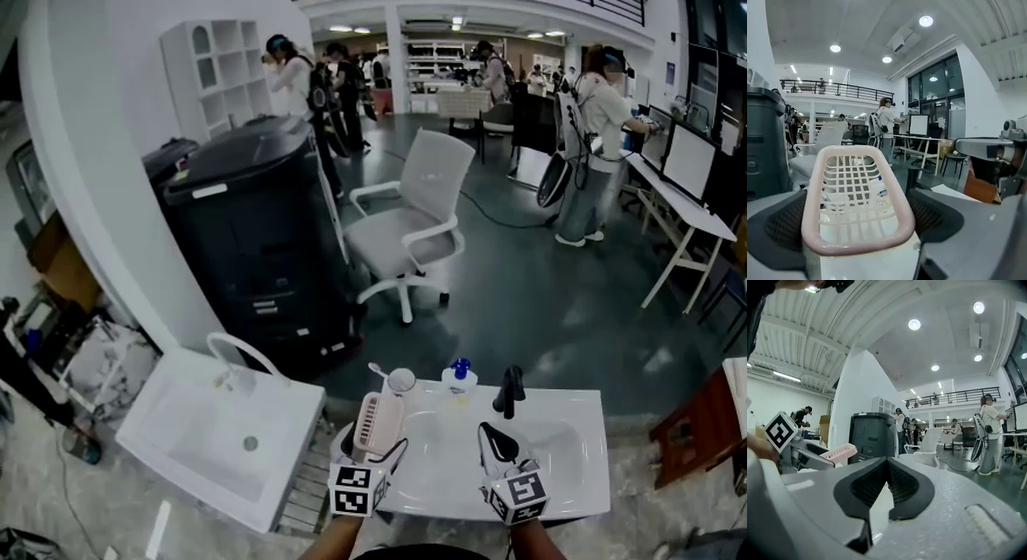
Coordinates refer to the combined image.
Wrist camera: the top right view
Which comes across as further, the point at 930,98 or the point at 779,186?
the point at 930,98

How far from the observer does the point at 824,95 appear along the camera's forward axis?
15.413 ft

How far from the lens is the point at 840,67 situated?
4964mm

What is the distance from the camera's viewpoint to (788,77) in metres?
3.700

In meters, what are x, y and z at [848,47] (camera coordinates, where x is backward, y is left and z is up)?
(-4.041, 1.563, 4.522)

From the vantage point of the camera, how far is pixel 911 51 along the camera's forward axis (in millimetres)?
4568

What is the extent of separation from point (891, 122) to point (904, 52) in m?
4.815

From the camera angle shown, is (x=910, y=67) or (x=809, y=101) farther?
(x=910, y=67)

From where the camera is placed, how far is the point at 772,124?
16.83 inches

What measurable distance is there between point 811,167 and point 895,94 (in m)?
6.985

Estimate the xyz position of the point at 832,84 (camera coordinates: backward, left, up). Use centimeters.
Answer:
(-502.3, 286.8, 318.8)

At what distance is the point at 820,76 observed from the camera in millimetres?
4670

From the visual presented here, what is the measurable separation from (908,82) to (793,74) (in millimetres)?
6696

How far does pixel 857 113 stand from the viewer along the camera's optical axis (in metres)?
5.903

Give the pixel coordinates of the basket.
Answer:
(856, 203)

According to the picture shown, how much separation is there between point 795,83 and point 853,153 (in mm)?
6672

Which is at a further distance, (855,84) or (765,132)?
(855,84)

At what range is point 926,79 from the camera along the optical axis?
5306 mm
